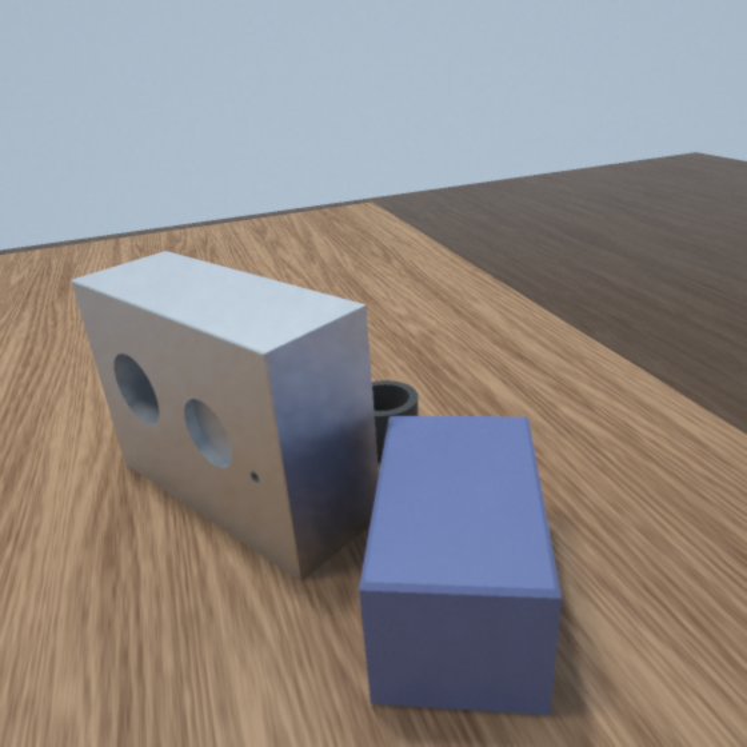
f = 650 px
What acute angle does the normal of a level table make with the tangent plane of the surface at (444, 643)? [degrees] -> 0
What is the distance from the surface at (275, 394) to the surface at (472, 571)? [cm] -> 7
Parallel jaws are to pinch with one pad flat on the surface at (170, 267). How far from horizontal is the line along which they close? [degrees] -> 90
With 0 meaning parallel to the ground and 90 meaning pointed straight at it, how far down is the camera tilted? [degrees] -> 28
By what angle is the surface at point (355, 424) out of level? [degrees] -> 90
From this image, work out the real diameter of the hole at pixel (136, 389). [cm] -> 3
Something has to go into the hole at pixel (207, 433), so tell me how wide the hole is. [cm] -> 3
